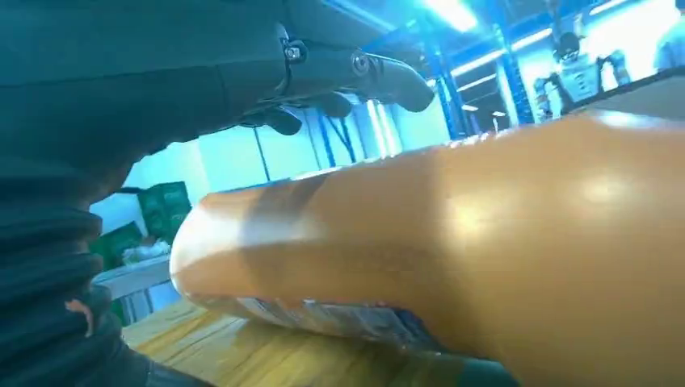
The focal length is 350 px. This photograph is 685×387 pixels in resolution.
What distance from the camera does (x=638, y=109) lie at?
21.61 inches
